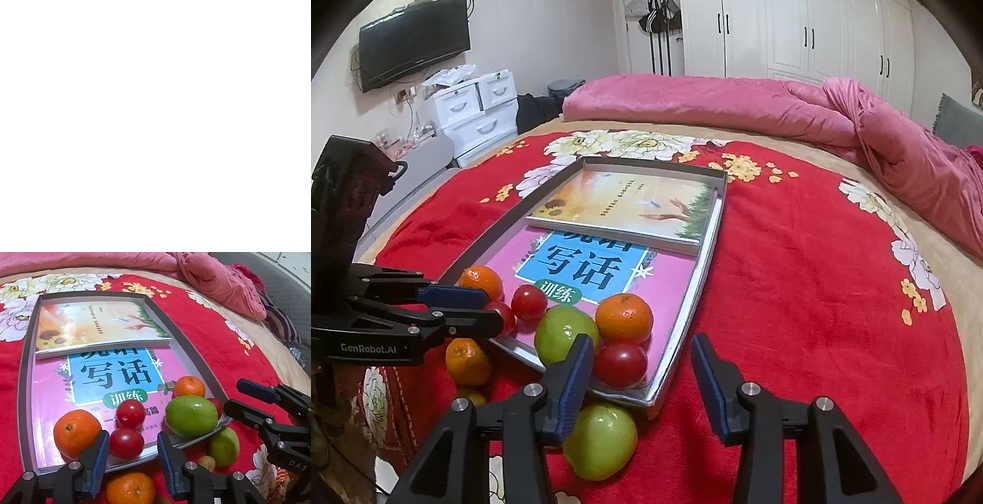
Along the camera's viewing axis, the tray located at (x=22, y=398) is 105 millimeters out.
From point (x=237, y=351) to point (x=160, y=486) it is 330 millimeters.
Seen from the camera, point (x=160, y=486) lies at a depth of 128 millimeters.
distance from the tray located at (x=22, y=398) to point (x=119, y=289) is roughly 336 millimeters
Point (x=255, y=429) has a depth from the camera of 123 millimeters.
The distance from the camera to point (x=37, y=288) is 254 millimeters.
